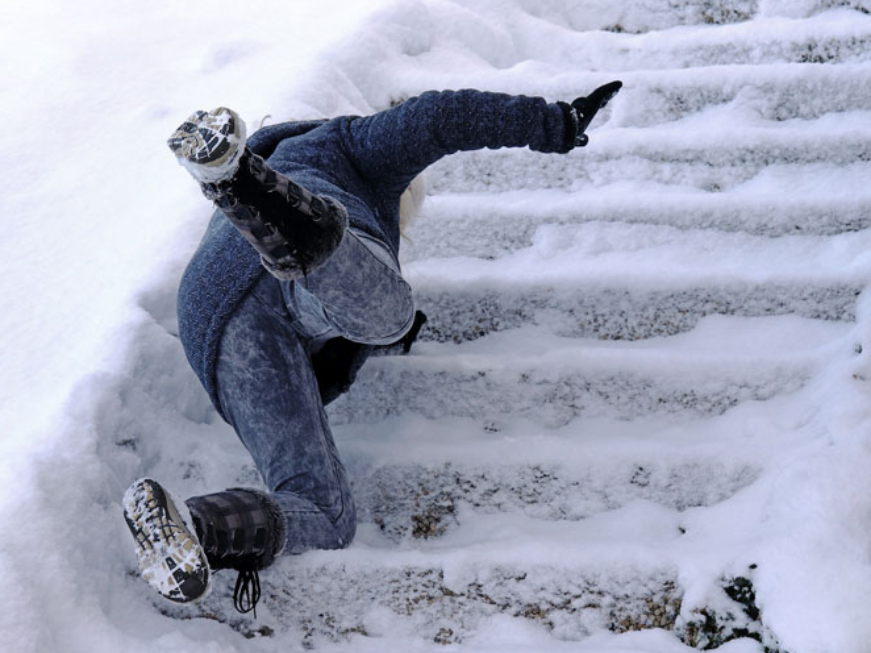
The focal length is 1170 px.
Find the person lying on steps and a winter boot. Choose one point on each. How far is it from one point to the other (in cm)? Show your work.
Person lying on steps: pixel (304, 307), depth: about 249.1 cm
Winter boot: pixel (258, 195), depth: about 218.7 cm
Difference across the image: about 21.3 cm
Depth difference = 249.1 - 218.7 = 30.4 cm
Total distance = sqrt(difference across the image^2 + depth difference^2) = sqrt(21.3^2 + 30.4^2) = 37.1 cm
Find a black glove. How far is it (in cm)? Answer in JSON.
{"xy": [591, 108], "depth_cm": 268.2}
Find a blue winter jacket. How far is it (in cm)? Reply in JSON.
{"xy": [355, 184], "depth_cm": 269.7}
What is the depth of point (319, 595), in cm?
260.9
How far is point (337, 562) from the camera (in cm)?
261.4
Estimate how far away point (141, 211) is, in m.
3.266
